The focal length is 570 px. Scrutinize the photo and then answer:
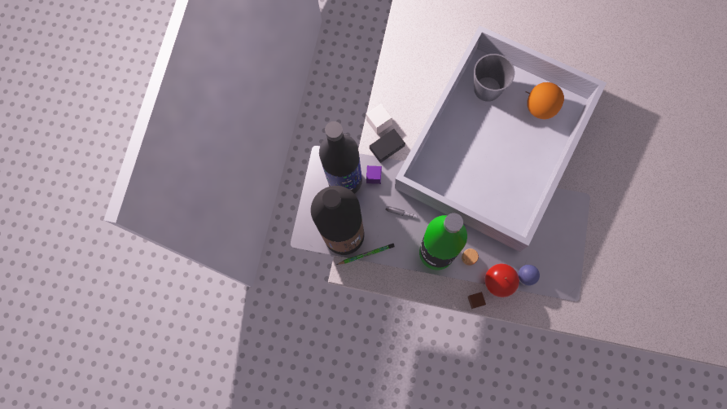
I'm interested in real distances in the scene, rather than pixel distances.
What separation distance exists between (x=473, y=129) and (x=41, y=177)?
4.947 ft

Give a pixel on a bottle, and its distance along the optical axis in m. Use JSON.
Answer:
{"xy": [443, 241], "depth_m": 0.997}

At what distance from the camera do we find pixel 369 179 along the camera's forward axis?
1.233 m

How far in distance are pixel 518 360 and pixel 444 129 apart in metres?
0.854

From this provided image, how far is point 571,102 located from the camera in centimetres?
129.0

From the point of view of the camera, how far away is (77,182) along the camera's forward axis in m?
1.947

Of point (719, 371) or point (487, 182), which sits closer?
point (487, 182)

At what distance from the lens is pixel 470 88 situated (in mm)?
1307

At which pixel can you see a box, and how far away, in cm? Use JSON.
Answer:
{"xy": [387, 145], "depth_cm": 126.0}

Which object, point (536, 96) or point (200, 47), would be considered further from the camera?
point (536, 96)

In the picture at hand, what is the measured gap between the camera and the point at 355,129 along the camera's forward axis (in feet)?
6.433

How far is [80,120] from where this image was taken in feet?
6.570

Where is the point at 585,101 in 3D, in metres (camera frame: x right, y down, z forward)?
(0.502, -0.233, 1.290)

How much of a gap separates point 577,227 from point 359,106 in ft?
3.197

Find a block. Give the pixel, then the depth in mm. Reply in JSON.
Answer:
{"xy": [378, 119], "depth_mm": 1257}

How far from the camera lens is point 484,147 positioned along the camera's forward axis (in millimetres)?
1271

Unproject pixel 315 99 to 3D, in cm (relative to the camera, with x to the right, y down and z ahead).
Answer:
(-16.7, -36.5, 199.2)

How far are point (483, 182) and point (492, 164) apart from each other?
48 millimetres

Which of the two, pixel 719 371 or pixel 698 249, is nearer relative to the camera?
pixel 698 249

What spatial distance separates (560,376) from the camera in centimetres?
174.1
